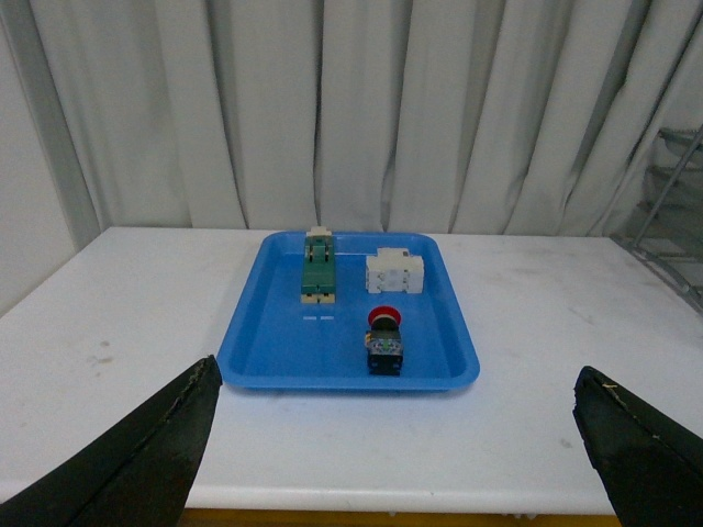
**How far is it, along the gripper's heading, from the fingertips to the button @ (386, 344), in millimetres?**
278 millimetres.

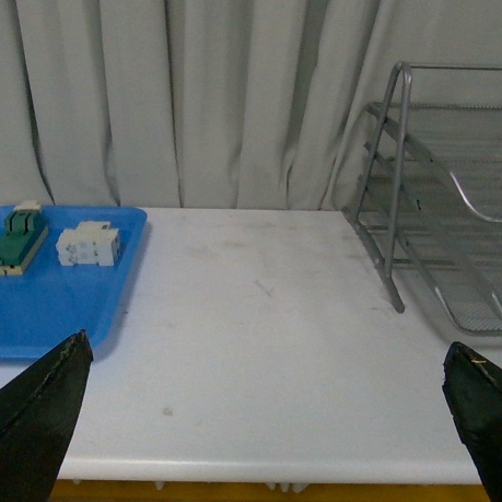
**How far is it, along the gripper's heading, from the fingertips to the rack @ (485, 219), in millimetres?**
279 millimetres.

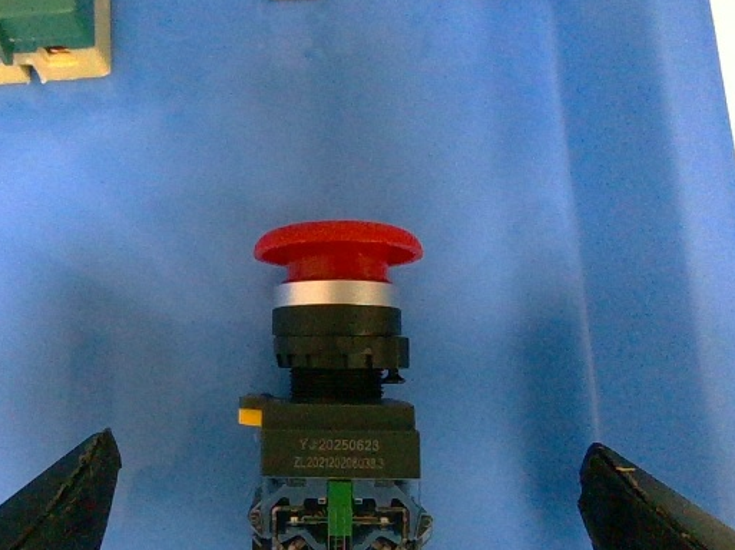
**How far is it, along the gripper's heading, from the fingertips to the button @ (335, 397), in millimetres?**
17 millimetres.

